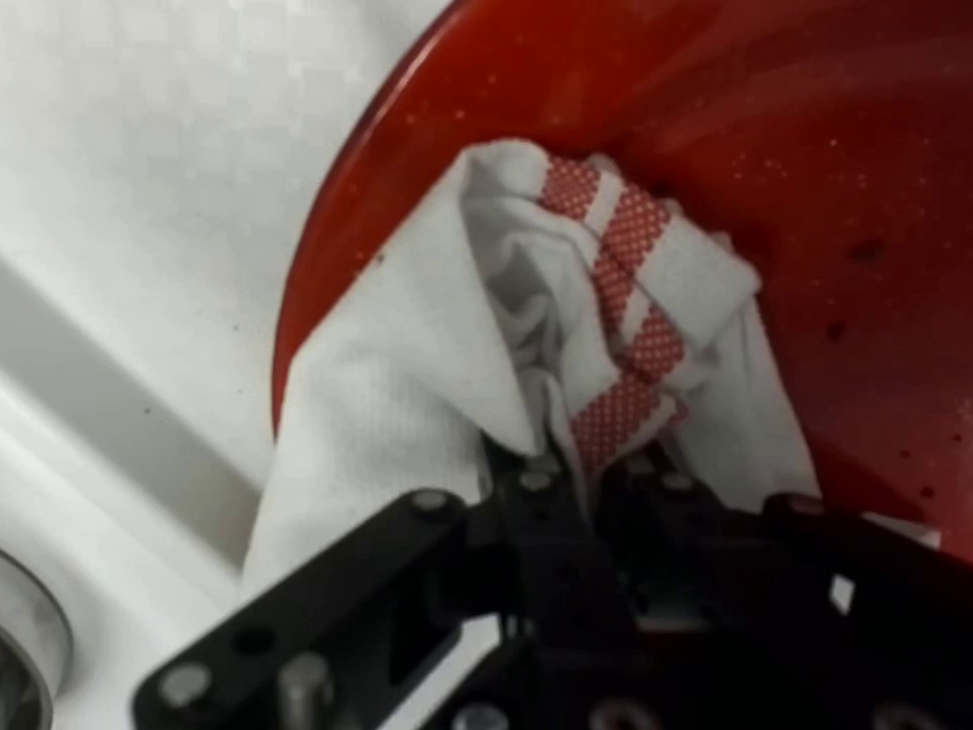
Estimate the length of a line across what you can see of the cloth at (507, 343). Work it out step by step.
Real size ≈ 9.6 cm
Edge pixels: (289, 380), (753, 303)
Size in pixels = √((753 - 289)² + (380 - 303)²) = 470 px
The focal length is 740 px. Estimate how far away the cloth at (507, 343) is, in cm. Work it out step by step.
Distance from the camera = focal length × real size / size in pixels = 740 × 9.6 / 470 = 15.1 cm
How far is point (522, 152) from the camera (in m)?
0.14
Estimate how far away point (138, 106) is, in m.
0.16
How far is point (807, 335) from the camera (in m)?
0.17
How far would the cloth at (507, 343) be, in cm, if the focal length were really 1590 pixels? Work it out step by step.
Distance from the camera = focal length × real size / size in pixels = 1590 × 9.6 / 470 = 32.5 cm
